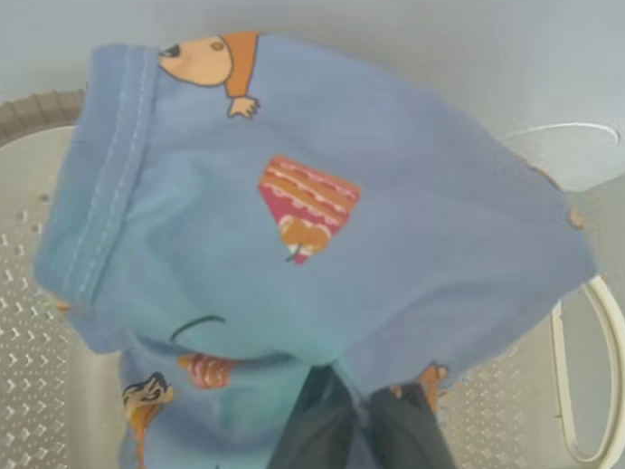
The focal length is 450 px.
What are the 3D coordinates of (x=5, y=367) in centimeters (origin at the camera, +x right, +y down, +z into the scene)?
(-14.1, 6.1, 22.1)

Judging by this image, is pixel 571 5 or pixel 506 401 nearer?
pixel 571 5

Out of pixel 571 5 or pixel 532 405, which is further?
pixel 532 405

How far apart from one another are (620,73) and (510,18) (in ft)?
0.261

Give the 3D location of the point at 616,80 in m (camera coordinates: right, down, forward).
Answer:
(0.138, -0.071, 0.191)

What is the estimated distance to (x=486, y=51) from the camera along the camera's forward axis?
0.166 meters

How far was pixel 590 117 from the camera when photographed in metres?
0.229

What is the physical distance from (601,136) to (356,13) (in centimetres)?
19.8

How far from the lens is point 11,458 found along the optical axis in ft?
0.707

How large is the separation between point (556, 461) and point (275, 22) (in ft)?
0.754

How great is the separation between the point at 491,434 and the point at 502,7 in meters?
0.218

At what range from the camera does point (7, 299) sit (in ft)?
0.709

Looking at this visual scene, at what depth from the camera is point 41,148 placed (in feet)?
0.605

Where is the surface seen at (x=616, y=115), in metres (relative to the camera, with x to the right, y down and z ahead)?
(0.165, -0.066, 0.229)

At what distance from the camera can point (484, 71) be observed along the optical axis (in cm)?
18.0

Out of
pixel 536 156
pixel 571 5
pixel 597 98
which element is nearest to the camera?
pixel 571 5

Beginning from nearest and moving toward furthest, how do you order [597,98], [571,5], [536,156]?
[571,5]
[597,98]
[536,156]

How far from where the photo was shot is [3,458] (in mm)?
211

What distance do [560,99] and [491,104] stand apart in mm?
35

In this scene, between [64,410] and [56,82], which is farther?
[64,410]

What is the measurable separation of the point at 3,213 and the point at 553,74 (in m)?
0.232

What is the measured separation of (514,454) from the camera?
22.6cm

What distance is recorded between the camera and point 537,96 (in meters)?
0.204
